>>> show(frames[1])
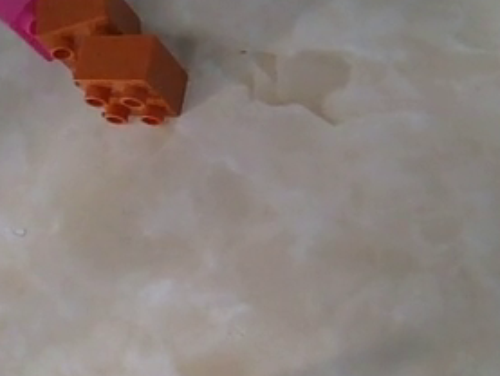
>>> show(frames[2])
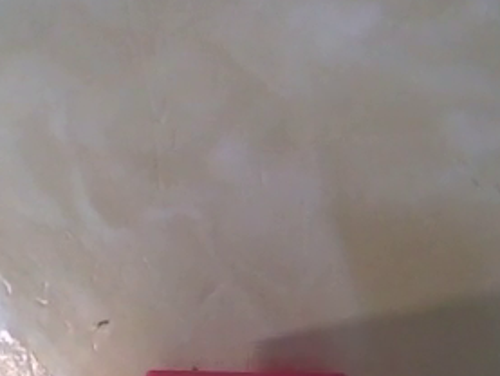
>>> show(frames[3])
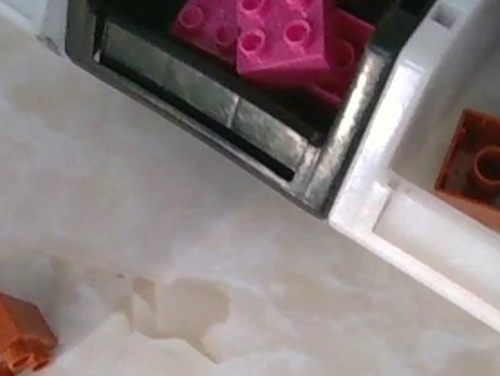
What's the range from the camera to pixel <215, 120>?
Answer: 0.250 m
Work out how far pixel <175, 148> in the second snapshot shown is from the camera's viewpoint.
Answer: 0.110 m
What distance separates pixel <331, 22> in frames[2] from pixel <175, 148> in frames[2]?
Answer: 0.031 m
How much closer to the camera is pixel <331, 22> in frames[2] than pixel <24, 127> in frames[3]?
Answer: 0.193 m
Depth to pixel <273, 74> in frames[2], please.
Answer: 0.110 m
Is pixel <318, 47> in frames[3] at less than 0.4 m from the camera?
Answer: yes
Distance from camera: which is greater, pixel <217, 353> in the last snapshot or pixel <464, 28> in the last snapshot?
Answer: pixel <217, 353> in the last snapshot
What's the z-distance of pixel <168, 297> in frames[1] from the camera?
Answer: 0.259 m
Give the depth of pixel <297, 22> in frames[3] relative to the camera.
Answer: 0.238 m
